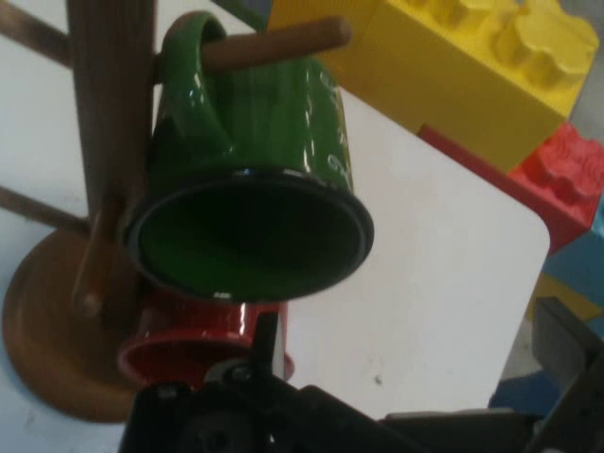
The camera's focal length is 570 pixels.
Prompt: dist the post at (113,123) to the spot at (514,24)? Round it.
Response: 28in

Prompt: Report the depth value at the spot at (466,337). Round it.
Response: 19in

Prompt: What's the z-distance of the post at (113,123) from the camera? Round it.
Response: 8in

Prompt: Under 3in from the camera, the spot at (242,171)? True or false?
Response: False

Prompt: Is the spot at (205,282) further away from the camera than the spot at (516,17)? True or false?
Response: False

